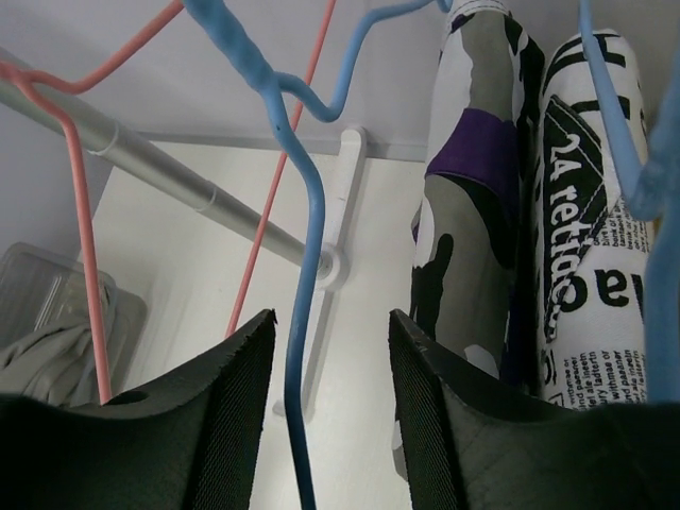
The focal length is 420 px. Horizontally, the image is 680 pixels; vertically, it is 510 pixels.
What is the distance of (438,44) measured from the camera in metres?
0.349

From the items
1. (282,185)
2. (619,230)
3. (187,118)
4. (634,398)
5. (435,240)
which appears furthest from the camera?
(187,118)

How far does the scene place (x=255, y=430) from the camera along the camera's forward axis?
115 millimetres

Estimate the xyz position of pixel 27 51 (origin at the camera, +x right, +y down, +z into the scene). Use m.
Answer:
(-0.432, -0.286, 0.569)

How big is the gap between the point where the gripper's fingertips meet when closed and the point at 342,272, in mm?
349

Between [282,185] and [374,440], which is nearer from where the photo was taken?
[374,440]

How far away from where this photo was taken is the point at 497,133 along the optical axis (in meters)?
0.210

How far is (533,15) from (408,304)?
0.292m

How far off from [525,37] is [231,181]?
483 mm

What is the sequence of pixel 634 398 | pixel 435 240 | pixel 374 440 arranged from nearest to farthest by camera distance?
pixel 634 398, pixel 435 240, pixel 374 440

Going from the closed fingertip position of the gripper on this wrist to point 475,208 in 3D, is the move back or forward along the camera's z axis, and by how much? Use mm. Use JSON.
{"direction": "forward", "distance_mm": 49}

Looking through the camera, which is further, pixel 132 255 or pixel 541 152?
pixel 132 255

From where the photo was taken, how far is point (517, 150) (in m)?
0.218

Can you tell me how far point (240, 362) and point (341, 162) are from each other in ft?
1.512

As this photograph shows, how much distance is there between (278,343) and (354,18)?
1.206 ft

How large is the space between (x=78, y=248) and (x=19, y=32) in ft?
1.270

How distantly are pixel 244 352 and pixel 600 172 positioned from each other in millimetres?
165

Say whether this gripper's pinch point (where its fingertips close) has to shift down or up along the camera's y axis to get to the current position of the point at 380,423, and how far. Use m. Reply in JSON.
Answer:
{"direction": "down", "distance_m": 0.157}

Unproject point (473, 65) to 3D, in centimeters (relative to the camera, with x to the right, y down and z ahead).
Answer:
(7.1, -10.3, 22.0)

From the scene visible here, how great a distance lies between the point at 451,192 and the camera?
0.667 ft

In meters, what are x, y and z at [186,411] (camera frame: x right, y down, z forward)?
(-0.024, 0.024, 0.065)

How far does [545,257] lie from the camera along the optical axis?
18.1cm

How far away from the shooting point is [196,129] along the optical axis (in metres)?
0.681

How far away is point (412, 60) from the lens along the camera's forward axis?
378 mm

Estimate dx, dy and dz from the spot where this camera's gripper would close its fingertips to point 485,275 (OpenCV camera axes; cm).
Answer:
(7.1, -1.2, 4.3)

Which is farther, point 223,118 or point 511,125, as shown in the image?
point 223,118

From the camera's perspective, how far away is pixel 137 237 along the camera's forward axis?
691 mm
